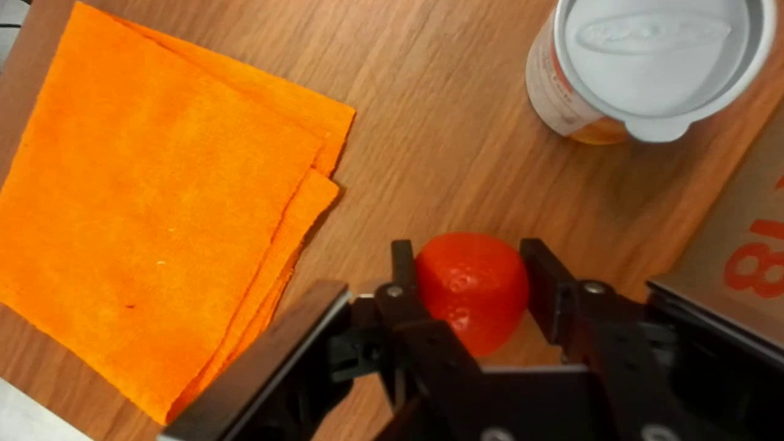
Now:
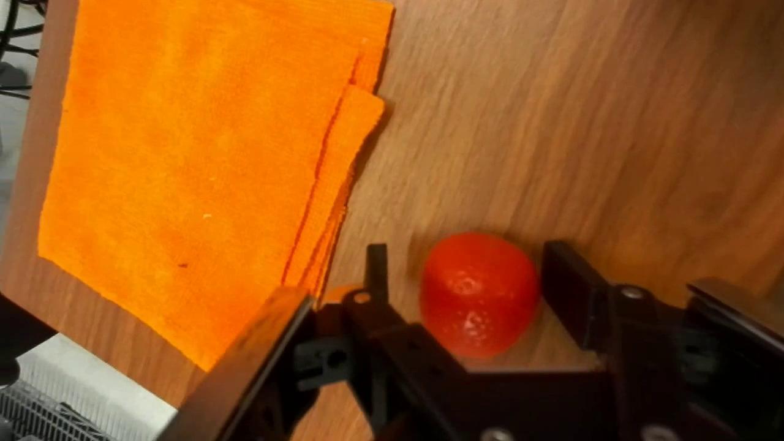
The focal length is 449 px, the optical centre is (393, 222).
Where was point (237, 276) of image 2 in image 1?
[183, 321]
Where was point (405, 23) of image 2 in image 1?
[363, 126]
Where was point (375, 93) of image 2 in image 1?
[331, 178]
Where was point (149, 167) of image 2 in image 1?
[107, 210]
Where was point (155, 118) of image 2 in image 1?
[120, 167]
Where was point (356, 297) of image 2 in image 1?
on the gripper
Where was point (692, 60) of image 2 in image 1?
[571, 194]
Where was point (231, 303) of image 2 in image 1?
[174, 346]
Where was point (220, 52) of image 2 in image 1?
[196, 120]
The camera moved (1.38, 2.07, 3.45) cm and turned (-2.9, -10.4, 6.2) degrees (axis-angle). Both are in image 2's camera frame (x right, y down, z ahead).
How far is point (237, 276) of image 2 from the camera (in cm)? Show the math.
Same point in image 1: (183, 321)
Lens distortion: small
Without the rotation = (183, 321) rotated by (2.9, 10.4, -6.2) degrees = (287, 308)
Parallax in x = 287 − 237 = 50 px
Pixels from centre = 287 − 393 = -106 px
Depth = (focal length × move right − pixels from centre × move ahead) ÷ parallax = (449 × 1.38 − (-106) × 3.45) ÷ 50 = (619.62 − (-365.7)) ÷ 50 = 985.32 ÷ 50 = 19.7 cm
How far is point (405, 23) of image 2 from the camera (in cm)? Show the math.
Same point in image 1: (363, 126)
Lens distortion: small
Without the rotation = (363, 126) rotated by (2.9, 10.4, -6.2) degrees = (433, 101)
Parallax in y = 101 − 23 = 78 px
Pixels from centre = 101 − 222 = -121 px
Depth = (focal length × move down − pixels from centre × move ahead) ÷ parallax = (449 × 2.07 − (-121) × 3.45) ÷ 78 = (929.43 − (-417.45)) ÷ 78 = 1346.88 ÷ 78 = 17.3 cm
